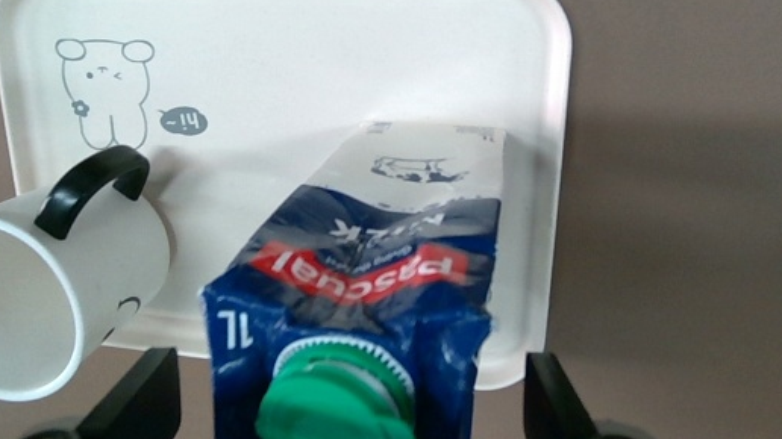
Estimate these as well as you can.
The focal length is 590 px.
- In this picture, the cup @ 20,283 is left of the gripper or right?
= left
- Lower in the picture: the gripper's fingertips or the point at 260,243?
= The gripper's fingertips
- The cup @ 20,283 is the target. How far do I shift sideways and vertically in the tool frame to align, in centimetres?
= 19.6 left, then 3.1 down
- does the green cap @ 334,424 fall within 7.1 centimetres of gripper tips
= Yep
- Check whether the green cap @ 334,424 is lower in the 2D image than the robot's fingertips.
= Yep
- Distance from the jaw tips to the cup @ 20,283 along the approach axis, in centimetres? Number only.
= 15.8
